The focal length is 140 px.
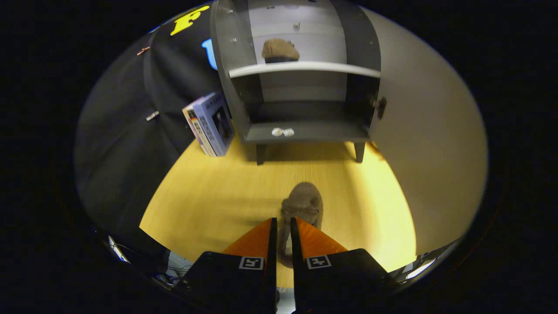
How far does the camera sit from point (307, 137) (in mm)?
342

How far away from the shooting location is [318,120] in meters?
0.405

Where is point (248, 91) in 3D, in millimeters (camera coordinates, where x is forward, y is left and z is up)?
(373, 103, 245)

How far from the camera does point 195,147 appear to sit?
0.588 m

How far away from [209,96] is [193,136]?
423 mm

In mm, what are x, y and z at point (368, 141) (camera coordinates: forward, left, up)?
(322, -224, 65)

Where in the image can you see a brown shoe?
[301,205]

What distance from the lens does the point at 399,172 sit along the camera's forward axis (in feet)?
0.660

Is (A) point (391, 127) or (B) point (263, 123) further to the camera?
(B) point (263, 123)

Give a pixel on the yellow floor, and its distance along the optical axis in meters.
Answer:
(209,196), 0.375 meters

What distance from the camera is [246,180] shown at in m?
0.410

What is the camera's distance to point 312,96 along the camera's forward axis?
1.802ft

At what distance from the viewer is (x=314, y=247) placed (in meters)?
0.086

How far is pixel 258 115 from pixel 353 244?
0.517 m

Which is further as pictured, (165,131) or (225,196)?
(165,131)

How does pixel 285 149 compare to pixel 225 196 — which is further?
pixel 285 149

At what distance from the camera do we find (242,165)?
45.9 cm

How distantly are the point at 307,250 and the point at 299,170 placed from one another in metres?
0.339

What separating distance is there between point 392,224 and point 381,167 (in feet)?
0.717
